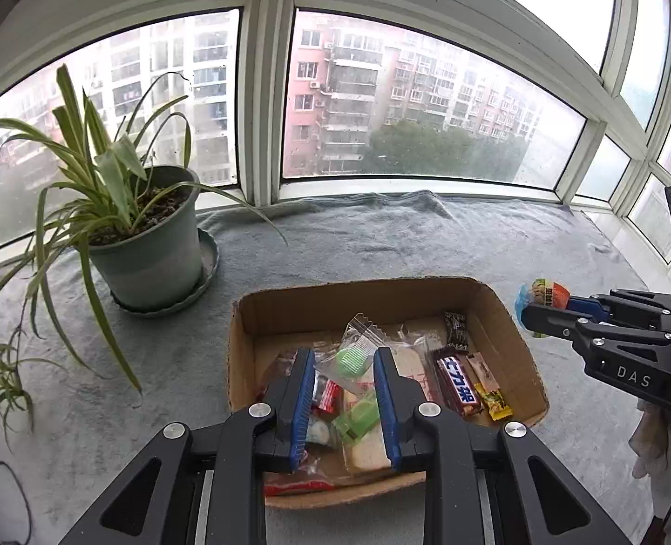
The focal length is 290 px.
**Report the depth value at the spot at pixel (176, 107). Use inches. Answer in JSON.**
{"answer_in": 12.3}

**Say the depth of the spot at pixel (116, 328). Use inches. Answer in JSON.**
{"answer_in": 10.0}

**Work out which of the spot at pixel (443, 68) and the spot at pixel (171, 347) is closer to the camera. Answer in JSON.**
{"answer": "spot at pixel (171, 347)"}

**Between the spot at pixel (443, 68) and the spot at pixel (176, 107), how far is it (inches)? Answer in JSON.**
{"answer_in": 17.0}

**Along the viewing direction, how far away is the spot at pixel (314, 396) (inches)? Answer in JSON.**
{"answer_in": 7.5}

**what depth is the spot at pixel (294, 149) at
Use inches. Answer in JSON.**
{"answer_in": 16.8}

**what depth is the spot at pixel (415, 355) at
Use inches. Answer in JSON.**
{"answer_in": 9.0}

